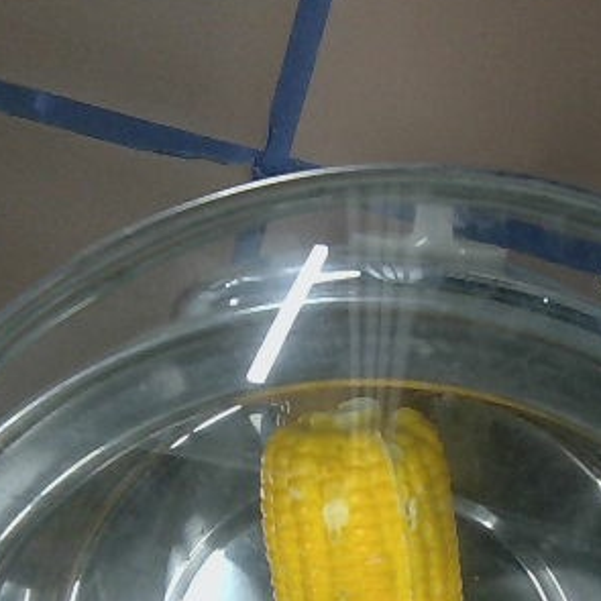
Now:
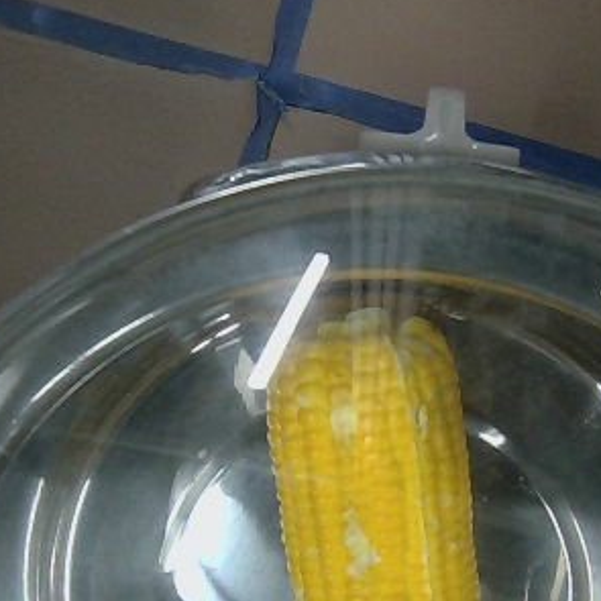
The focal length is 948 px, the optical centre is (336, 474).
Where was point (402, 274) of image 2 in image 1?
[388, 382]
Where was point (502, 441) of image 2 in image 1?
[492, 521]
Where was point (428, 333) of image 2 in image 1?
[418, 423]
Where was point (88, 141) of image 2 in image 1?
[88, 223]
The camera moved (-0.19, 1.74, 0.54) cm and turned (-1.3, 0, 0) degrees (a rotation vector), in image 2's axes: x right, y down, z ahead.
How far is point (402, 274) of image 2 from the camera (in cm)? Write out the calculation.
Same point in image 1: (388, 382)
Lens distortion: small
Corrected for the turn = (388, 382) rotated by (1.3, 0, 0) degrees = (388, 360)
Parallax in y = 360 - 274 = 86 px
Pixels from centre = 360 - 474 = -114 px
Depth = (focal length * move down - pixels from centre * move ahead) / parallax = (948 * 1.74 - (-114) * 0.54) / 86 = (1649.52 - (-61.56)) / 86 = 1711.08 / 86 = 19.9 cm
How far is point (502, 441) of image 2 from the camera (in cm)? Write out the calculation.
Same point in image 1: (492, 521)
Lens distortion: small
Corrected for the turn = (492, 521) rotated by (1.3, 0, 0) degrees = (492, 499)
Parallax in y = 499 - 441 = 58 px
Pixels from centre = 499 - 474 = 25 px
Depth = (focal length * move down - pixels from centre * move ahead) / parallax = (948 * 1.74 - 25 * 0.54) / 58 = (1649.52 - 13.5) / 58 = 1636.02 / 58 = 28.2 cm
